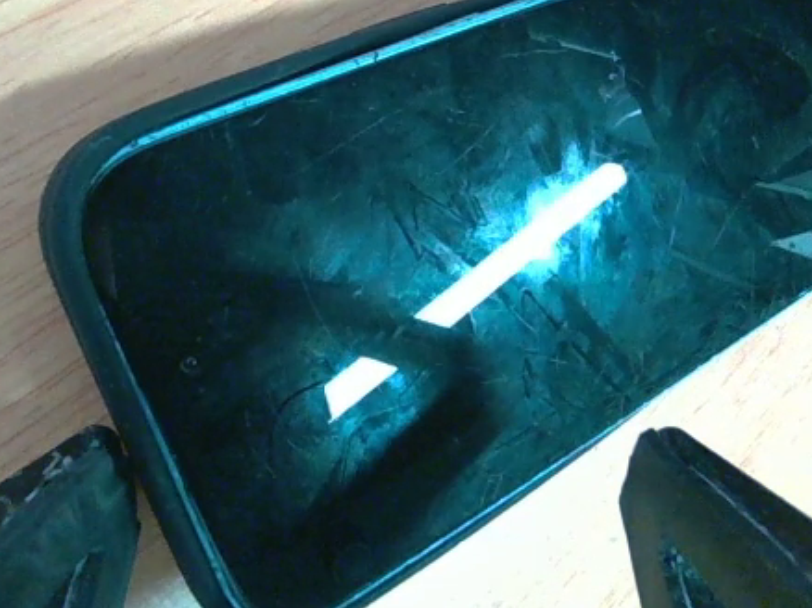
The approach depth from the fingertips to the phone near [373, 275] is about 0.017 m.
